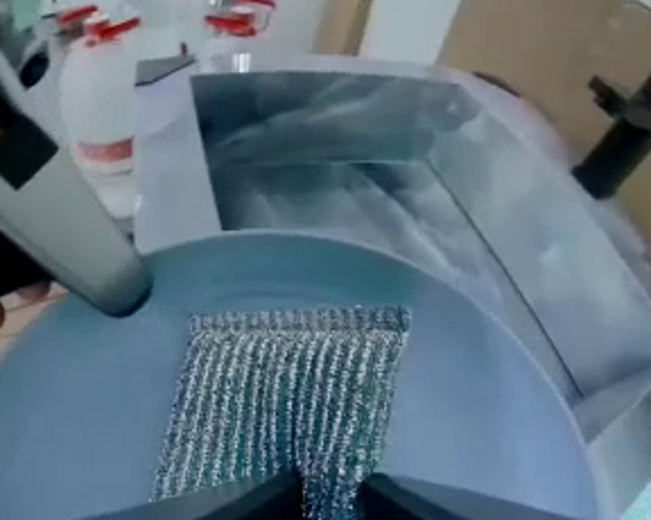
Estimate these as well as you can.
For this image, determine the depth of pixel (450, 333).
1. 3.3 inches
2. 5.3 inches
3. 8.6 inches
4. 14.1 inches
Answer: 2
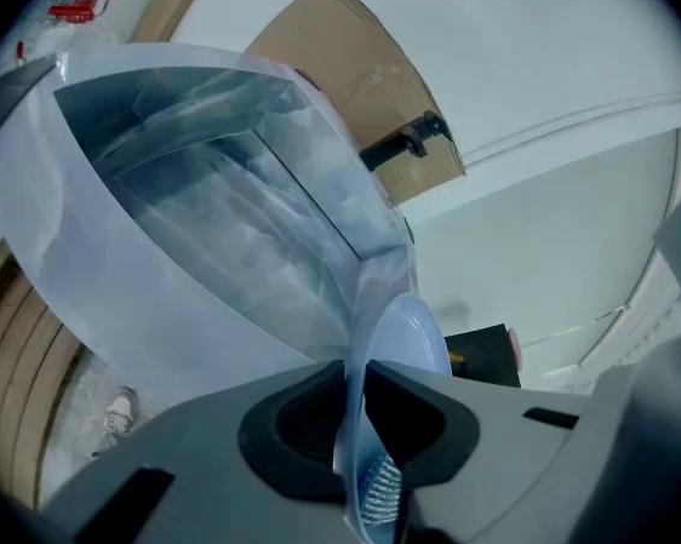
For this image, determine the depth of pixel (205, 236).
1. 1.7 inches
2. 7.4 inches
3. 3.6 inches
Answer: 2
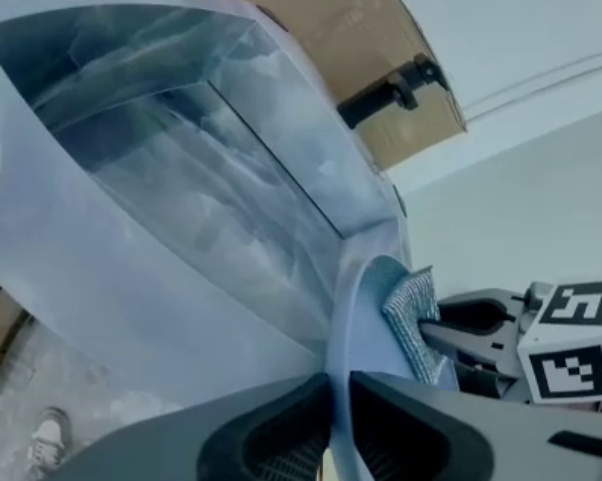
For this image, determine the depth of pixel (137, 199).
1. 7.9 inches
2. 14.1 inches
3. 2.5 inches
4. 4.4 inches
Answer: 1
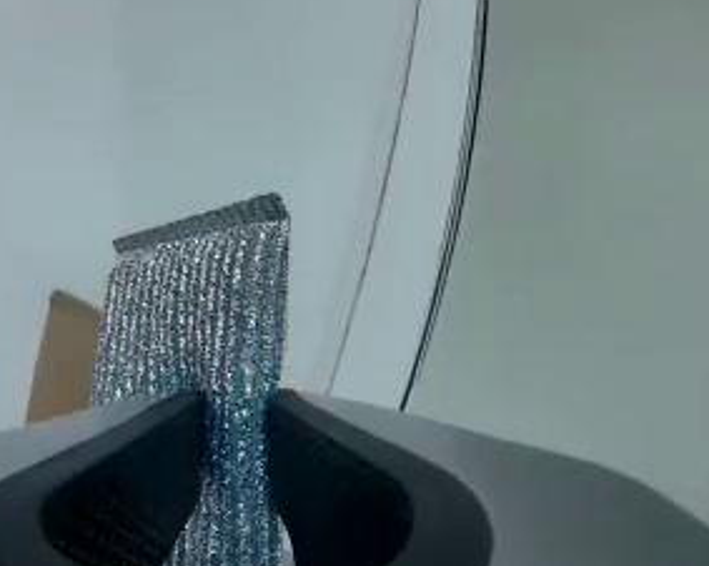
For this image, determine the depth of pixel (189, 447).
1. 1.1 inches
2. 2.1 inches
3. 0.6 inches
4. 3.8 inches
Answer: 4
